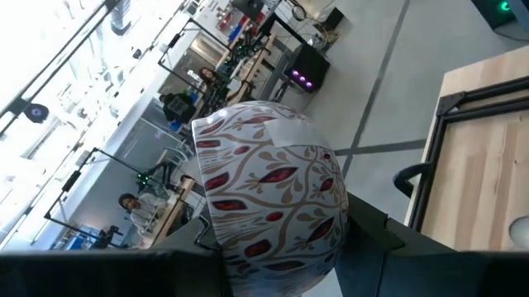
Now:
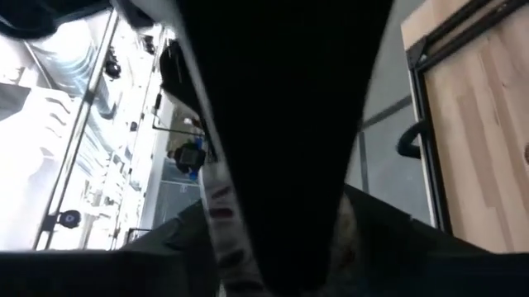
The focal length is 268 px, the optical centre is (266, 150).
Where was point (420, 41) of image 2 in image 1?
[458, 94]
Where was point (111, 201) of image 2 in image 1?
[84, 115]
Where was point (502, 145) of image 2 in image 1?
[492, 211]
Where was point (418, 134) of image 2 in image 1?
[419, 174]
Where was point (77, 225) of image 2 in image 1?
[41, 122]
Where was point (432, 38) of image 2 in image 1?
[471, 96]
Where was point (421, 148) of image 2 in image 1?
[416, 188]
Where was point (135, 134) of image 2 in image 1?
[135, 61]
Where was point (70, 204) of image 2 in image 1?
[43, 99]
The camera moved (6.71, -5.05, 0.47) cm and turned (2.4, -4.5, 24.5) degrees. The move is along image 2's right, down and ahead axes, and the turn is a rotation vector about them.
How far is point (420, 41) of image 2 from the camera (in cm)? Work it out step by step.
In image 1: (458, 94)
Lens distortion: small
Without the rotation = (458, 94) rotated by (-2.4, 4.5, -24.5) degrees = (447, 21)
Disparity in x = 447 - 420 = 27 px
Pixels from centre = 447 - 266 = 181 px
Depth = (focal length * move right - pixels from centre * move ahead) / disparity = (268 * 6.71 - 181 * 0.47) / 27 = (1798.28 - 85.07) / 27 = 1713.21 / 27 = 63.5 cm
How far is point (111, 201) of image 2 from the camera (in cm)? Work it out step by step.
In image 1: (84, 115)
Lens distortion: small
Without the rotation = (84, 115) rotated by (-2.4, 4.5, -24.5) degrees = (117, 198)
Disparity in x = 117 - 111 = 6 px, too small to triangulate
Depth by eye ~ 348.4 cm
